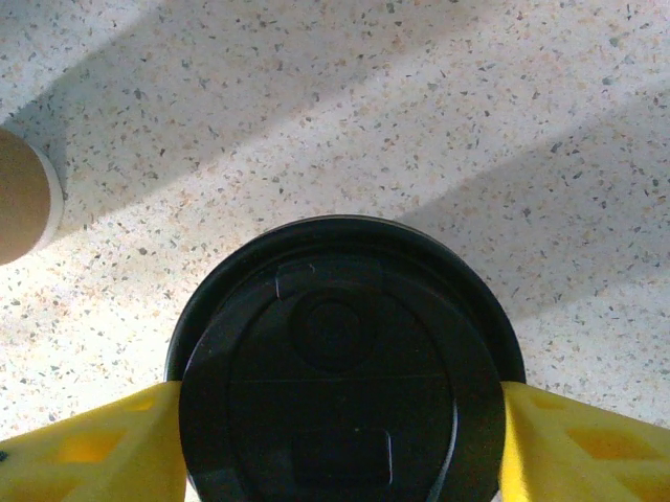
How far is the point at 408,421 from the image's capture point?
86 mm

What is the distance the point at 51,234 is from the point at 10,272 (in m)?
0.032

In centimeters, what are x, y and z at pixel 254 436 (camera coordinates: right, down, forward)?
(-1.8, 3.9, 8.8)

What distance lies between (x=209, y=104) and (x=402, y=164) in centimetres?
9.4

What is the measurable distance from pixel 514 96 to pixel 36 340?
10.10 inches

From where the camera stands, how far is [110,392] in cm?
20.0

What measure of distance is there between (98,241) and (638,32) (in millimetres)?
266

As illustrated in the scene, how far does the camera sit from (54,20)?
0.629 ft

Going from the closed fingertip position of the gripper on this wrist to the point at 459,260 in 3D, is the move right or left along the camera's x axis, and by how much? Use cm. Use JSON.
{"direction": "right", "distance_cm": 2.7}

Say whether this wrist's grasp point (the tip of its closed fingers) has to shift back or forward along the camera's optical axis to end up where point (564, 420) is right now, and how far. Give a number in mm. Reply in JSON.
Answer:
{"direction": "back", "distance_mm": 22}

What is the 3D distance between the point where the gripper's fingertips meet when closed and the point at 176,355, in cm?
4.1

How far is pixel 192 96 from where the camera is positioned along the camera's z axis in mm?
191

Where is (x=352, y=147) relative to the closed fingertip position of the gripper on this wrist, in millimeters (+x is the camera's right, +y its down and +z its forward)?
(6, -84, 96)

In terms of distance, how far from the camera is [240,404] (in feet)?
0.286

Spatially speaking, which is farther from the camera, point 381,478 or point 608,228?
point 608,228

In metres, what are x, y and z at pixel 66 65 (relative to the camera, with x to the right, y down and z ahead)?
(-0.128, -0.090, 0.193)

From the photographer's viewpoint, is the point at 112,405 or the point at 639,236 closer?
the point at 112,405

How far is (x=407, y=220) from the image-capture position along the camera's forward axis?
0.190 m

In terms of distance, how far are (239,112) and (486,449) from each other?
169 mm

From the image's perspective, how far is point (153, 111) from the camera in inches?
7.57

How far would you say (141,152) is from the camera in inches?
7.62

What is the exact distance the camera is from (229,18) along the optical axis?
0.188 meters

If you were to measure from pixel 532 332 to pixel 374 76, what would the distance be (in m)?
0.139

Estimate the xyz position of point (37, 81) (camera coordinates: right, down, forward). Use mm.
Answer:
(-143, -83, 194)

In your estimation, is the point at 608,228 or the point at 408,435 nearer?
the point at 408,435
